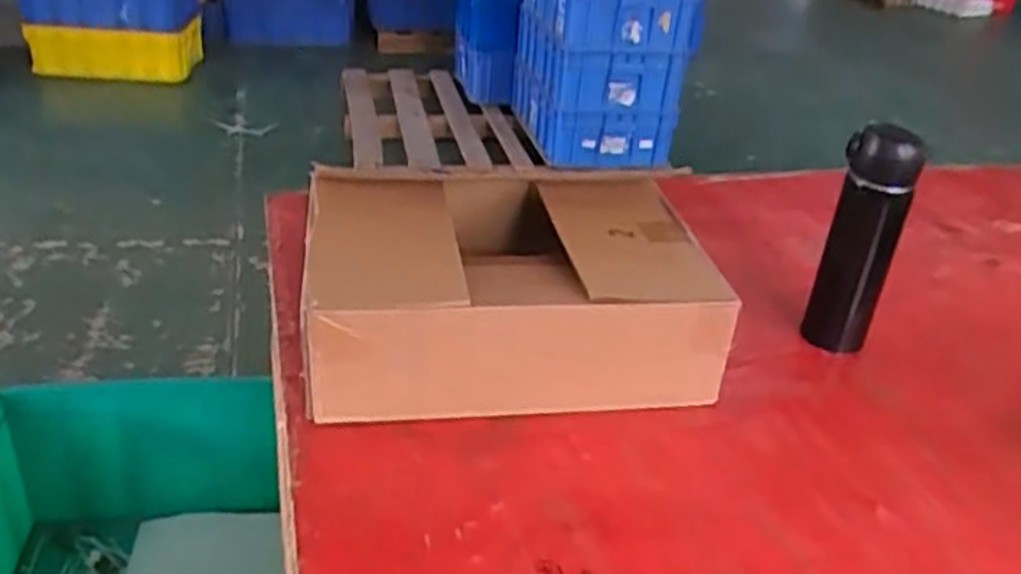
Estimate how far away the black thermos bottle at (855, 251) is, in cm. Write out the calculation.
Edges: (896, 124), (821, 348)
Actual size ≈ 22.5 cm
Apparent size = √((896 − 821)² + (348 − 124)²) = 236 px
Focal length ≈ 880 px
Depth = focal length × actual size ÷ apparent size = 880 × 22.5 ÷ 236 = 83.9 cm
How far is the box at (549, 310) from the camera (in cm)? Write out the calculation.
Edges: (301, 299), (741, 302)
Actual size ≈ 39.9 cm
Apparent size = √((741 − 301)² + (302 − 299)²) = 440 px
Depth = focal length × actual size ÷ apparent size = 880 × 39.9 ÷ 440 = 79.8 cm
